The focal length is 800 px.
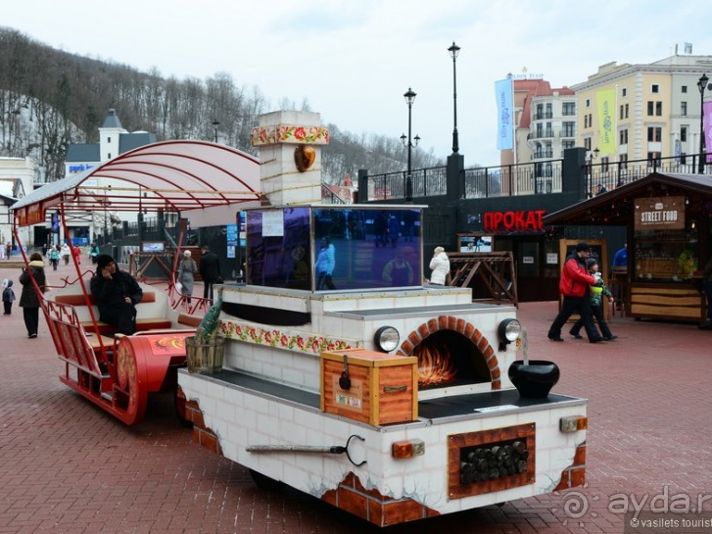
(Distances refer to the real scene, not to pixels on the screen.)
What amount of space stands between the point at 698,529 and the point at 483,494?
65.4 inches

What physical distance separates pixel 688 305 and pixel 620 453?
36.5 feet

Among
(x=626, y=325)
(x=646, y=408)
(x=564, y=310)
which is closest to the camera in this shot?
(x=646, y=408)

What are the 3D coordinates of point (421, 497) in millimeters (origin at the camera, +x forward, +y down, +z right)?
(4748, 1364, 389)

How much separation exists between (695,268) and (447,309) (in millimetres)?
13447

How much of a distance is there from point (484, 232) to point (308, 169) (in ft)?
64.1

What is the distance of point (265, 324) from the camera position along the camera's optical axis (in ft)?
21.5

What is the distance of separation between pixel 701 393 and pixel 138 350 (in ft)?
22.9

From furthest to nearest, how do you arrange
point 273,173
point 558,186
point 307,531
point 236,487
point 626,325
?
point 558,186
point 626,325
point 273,173
point 236,487
point 307,531

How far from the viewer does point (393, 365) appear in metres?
4.77

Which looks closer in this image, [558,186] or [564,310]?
[564,310]

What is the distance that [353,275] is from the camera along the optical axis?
256 inches

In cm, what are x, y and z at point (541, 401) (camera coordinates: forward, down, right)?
(544, 91, 125)

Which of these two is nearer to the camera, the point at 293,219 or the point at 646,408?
the point at 293,219

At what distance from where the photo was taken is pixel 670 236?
1814 centimetres

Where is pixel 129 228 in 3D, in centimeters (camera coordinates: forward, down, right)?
(5405, -259, -1534)

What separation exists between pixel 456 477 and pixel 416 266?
8.10 ft

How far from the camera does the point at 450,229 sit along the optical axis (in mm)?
28000

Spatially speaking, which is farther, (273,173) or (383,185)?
(383,185)

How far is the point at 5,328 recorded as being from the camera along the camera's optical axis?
1920 cm

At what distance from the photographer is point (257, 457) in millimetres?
5846

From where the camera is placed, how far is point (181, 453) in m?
7.57

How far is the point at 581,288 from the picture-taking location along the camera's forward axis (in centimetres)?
1466
